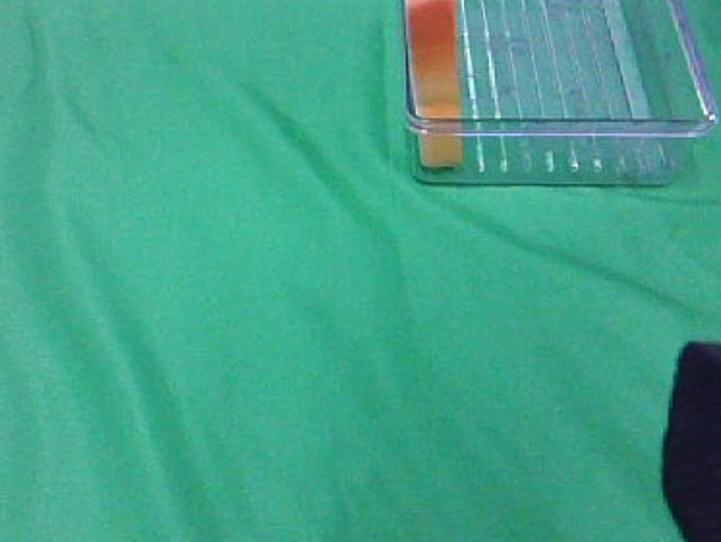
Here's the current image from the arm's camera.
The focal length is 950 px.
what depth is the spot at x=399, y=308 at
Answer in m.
0.420 metres or so.
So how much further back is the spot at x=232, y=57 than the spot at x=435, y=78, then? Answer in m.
Depth difference is 0.089 metres.
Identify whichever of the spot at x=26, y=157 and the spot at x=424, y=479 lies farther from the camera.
The spot at x=26, y=157 is further away.
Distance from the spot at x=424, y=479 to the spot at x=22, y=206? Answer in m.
Looks like 0.224 metres.
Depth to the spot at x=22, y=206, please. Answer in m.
Approximately 0.445 metres.
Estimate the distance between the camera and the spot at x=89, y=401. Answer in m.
About 0.391 metres.
